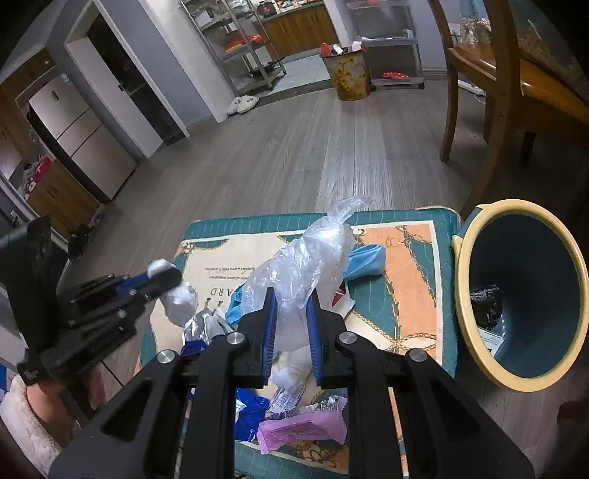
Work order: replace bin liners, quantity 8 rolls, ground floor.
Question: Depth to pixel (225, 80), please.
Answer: 162.0 centimetres.

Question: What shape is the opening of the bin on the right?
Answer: The bin's opening is round.

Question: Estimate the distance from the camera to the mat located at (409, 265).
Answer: 26.3 centimetres.

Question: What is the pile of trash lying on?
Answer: Mat

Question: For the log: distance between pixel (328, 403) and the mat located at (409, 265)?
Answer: 19.5 centimetres.

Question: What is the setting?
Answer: A room in a home

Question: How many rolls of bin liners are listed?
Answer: The work order lists 8 rolls.

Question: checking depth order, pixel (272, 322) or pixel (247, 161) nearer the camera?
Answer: Pixel (272, 322).

